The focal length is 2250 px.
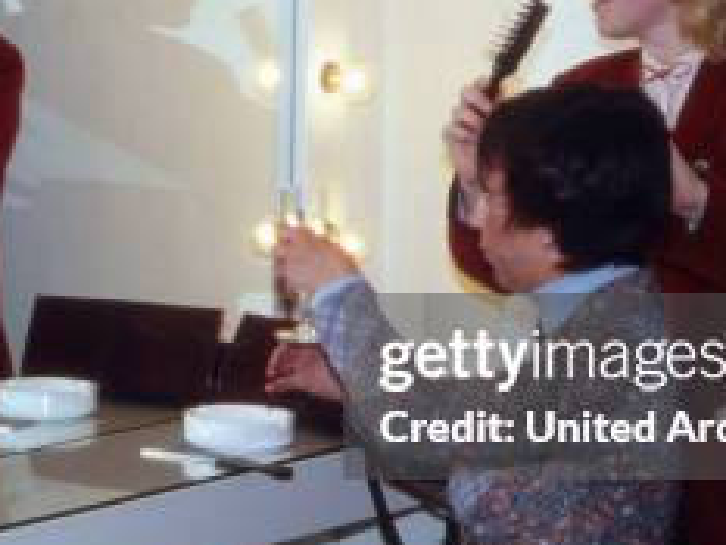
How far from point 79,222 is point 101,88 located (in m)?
0.18

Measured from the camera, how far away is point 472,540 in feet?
6.87

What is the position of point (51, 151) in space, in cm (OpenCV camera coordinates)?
(-39, -15, 282)

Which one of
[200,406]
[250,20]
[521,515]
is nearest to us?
[521,515]

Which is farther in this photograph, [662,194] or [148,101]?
[148,101]

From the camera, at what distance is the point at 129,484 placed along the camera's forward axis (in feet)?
7.30

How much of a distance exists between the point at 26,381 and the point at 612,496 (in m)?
0.81

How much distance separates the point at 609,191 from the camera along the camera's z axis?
211 centimetres

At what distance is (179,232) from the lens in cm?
315

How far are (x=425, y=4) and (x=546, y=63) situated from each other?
0.26 metres

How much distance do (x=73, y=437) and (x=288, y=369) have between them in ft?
0.81

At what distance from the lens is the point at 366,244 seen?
3.71 m

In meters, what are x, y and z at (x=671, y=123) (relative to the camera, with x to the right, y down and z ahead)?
(0.39, -0.19, 2.93)

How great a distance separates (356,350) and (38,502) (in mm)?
339

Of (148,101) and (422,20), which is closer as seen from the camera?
(148,101)

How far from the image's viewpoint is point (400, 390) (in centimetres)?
215

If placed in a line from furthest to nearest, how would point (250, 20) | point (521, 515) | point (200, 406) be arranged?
point (250, 20) > point (200, 406) > point (521, 515)

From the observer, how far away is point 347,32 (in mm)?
3541

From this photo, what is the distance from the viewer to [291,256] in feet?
7.39

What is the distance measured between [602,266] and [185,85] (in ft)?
3.65

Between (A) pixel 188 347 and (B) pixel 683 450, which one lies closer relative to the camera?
(B) pixel 683 450

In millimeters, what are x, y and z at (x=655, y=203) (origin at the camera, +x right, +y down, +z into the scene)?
(274, -65, 2145)

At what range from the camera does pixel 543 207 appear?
6.94 ft
